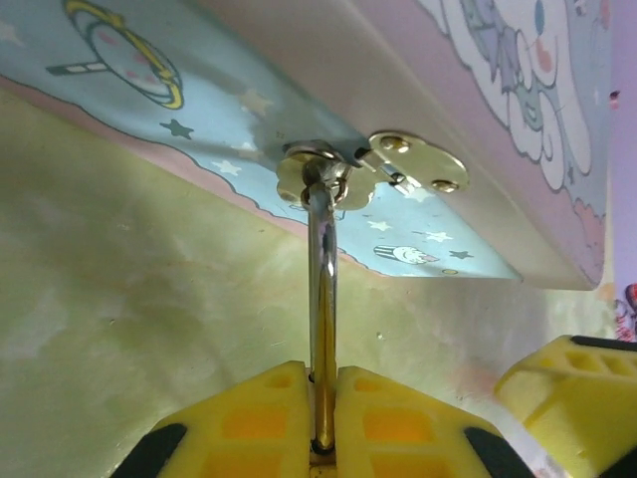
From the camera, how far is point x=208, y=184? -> It's 4.1 inches away.
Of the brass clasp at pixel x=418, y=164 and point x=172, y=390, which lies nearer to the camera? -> It looks like the brass clasp at pixel x=418, y=164 is nearer.
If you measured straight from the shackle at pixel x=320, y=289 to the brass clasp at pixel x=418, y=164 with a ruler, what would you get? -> Roughly 1.1 inches in a straight line.
